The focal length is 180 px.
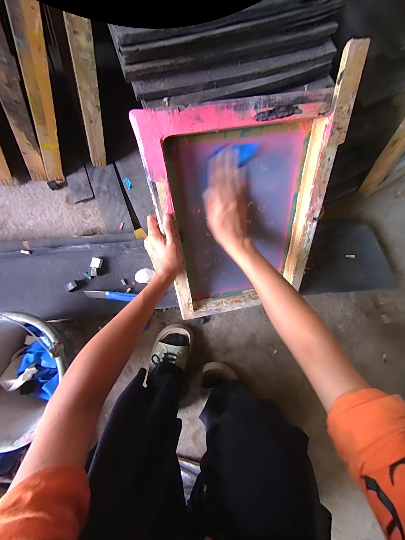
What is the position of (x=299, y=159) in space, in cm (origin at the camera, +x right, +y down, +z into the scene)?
(17.5, -20.0, 32.2)

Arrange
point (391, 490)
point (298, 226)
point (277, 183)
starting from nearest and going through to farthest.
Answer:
point (391, 490) < point (277, 183) < point (298, 226)

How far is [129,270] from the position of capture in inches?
18.70

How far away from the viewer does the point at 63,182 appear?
0.56 m

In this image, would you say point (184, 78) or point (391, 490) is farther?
point (184, 78)

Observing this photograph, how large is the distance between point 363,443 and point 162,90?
467mm

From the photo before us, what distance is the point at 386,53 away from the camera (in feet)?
1.39

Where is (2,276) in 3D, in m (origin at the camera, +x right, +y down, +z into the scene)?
(-0.510, 0.016, 0.454)

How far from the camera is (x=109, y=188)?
0.55 metres

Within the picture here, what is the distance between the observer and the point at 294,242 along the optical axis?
0.40 m

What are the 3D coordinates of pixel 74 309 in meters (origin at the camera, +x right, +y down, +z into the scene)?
(-0.329, 0.102, 0.459)

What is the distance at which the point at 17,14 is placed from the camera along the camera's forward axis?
9.95 inches

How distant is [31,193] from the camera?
54.8 cm

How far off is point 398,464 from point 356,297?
55.2 cm

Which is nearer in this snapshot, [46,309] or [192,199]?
[192,199]

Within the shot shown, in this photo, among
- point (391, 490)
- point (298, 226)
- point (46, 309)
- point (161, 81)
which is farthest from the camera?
point (46, 309)

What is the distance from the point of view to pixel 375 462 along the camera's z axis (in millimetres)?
153

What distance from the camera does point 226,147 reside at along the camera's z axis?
29.0 centimetres

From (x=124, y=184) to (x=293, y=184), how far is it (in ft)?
1.57

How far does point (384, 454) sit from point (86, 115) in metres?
0.71

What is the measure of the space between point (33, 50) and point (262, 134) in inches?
15.59

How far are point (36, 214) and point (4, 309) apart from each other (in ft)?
0.93

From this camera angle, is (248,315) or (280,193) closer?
(280,193)
